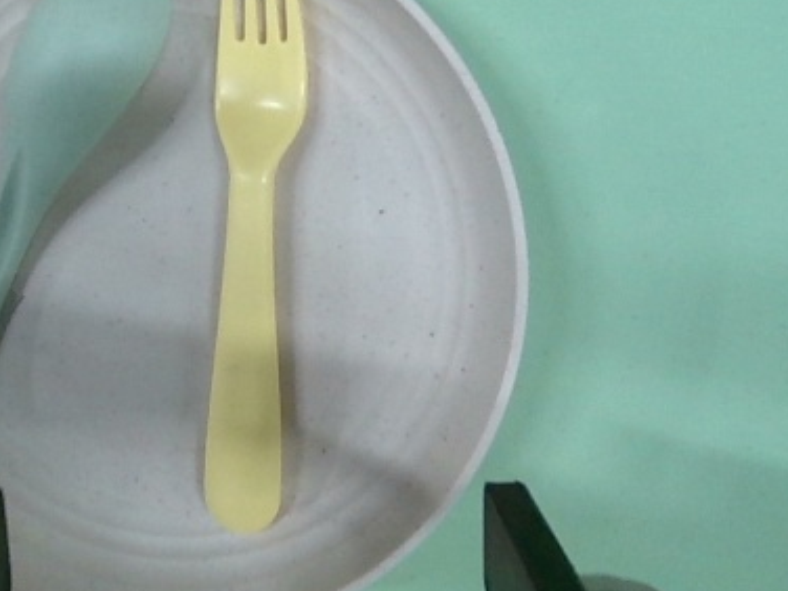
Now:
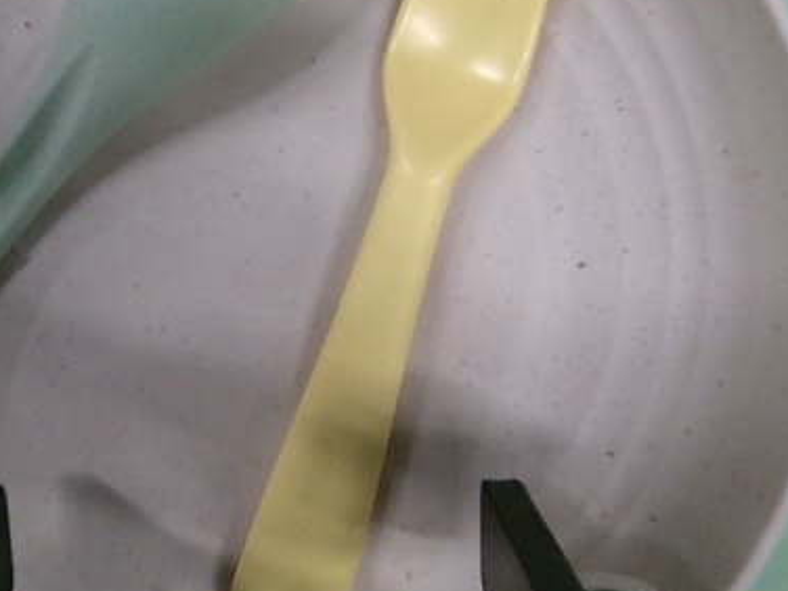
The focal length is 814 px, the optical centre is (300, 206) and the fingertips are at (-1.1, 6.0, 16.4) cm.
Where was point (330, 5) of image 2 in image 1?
[174, 80]
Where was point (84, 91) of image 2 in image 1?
[25, 180]
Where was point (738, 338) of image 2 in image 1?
[483, 235]
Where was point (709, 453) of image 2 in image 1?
[484, 316]
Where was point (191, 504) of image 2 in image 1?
[167, 435]
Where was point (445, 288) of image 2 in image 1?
[295, 248]
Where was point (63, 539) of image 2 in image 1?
[90, 479]
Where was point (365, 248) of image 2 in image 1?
[230, 235]
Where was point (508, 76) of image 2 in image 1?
[291, 102]
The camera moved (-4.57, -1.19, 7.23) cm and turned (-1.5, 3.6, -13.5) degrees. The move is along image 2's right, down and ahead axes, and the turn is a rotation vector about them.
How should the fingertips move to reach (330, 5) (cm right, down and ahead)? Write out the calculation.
In image 1: (174, 80)
Lens distortion: small
Without the rotation = (174, 80) rotated by (1.5, -3.6, 13.5) degrees = (157, 24)
Shift in x = 157 - 330 = -173 px
Pixels from centre = 157 - 300 = -143 px
Depth = (focal length * move right - pixels from centre * move ahead) / shift = (814 * (-4.57) - (-143) * 7.23) / (-173) = (-3719.98 - (-1033.89)) / (-173) = -2686.09 / (-173) = 15.5 cm
Right of the camera = (x - centre x) * depth / focal length = (330 - 300) * 15.5 / 814 = 0.6 cm
Down from the camera = (y - centre y) * depth / focal length = (5 - 206) * 15.5 / 814 = -3.8 cm
Offset = (right, down, depth) - fingertips = (0.6, -3.8, 15.5) - (-1.1, 6.0, 16.4) = (1.7, -9.8, -0.9) cm
Between the fingers? no
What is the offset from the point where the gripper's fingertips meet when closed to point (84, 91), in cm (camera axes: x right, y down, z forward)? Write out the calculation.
In image 1: (25, 180)
Lens distortion: small
Without the rotation = (25, 180) rotated by (1.5, -3.6, 13.5) degrees = (-17, 87)
Shift in x = -17 - 84 = -101 px
Pixels from centre = -17 - 300 = -317 px
Depth = (focal length * move right - pixels from centre * move ahead) / shift = (814 * (-4.57) - (-317) * 7.23) / (-101) = (-3719.98 - (-2291.91)) / (-101) = -1428.07 / (-101) = 14.1 cm
Right of the camera = (x - centre x) * depth / focal length = (84 - 300) * 14.1 / 814 = -3.7 cm
Down from the camera = (y - centre y) * depth / focal length = (91 - 206) * 14.1 / 814 = -2.0 cm
Offset = (right, down, depth) - fingertips = (-3.7, -2.0, 14.1) - (-1.1, 6.0, 16.4) = (-2.6, -8.0, -2.3) cm
Between the fingers? no
